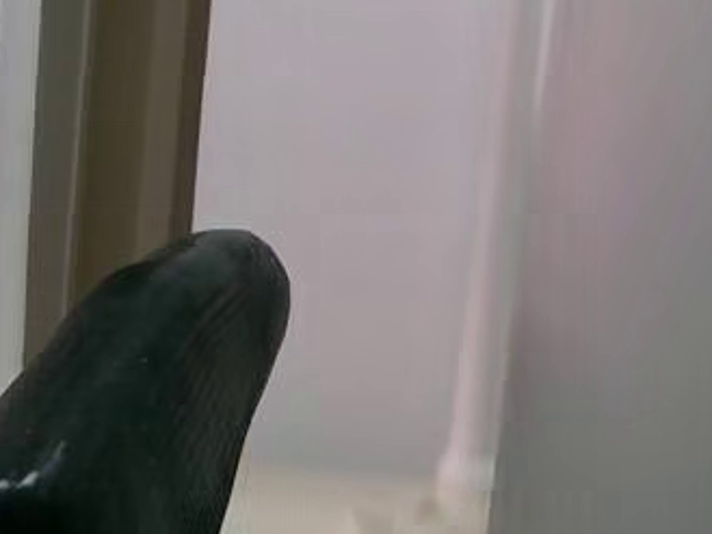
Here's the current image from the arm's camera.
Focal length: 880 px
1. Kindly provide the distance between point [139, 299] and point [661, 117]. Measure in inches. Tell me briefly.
Roughly 1.9 inches.
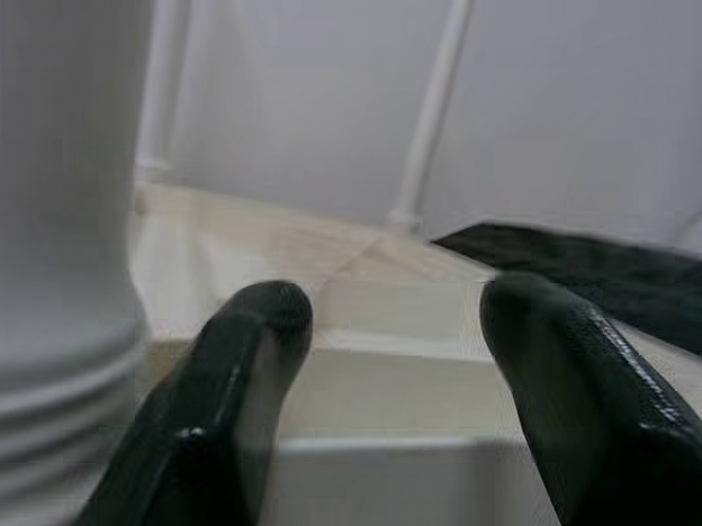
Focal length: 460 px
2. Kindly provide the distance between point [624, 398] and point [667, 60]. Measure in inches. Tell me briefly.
Roughly 39.4 inches.
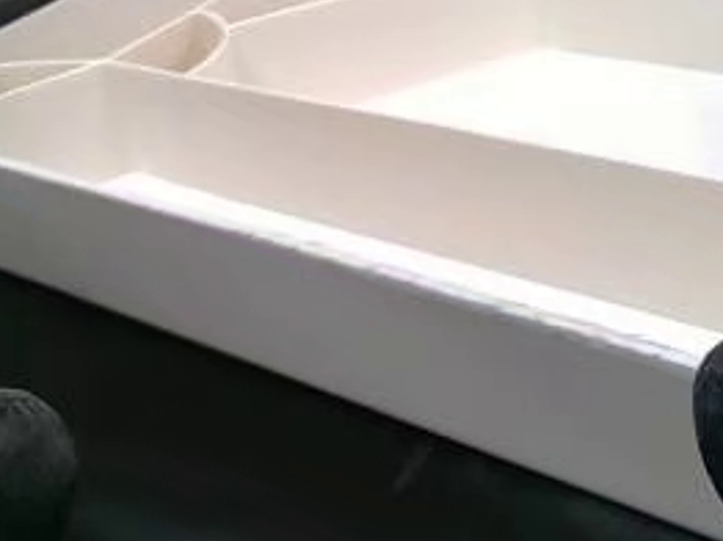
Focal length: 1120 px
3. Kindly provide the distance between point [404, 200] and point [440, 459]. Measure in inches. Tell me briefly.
Roughly 1.9 inches.
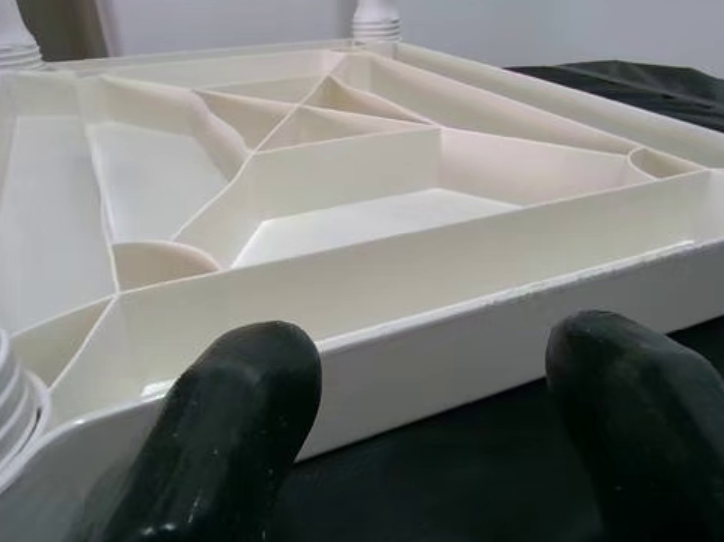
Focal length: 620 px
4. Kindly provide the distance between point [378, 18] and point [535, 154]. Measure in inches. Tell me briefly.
Roughly 13.6 inches.
